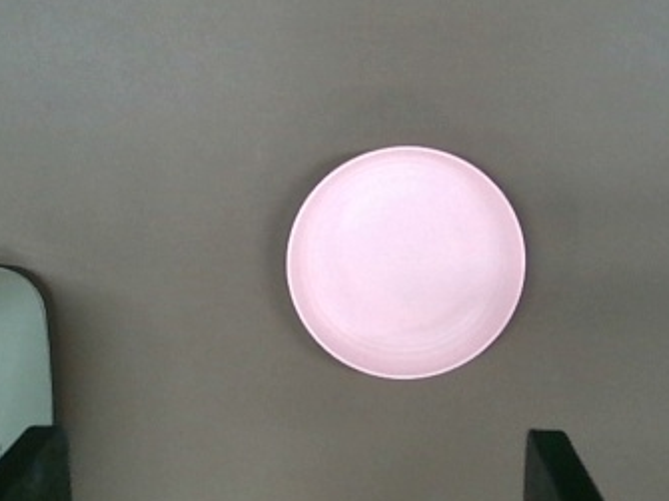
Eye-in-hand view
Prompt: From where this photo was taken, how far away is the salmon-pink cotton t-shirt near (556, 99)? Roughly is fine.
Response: No salmon-pink cotton t-shirt in view

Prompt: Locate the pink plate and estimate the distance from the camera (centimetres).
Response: (408, 262), 67 centimetres

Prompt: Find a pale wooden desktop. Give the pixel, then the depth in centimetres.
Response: Not found

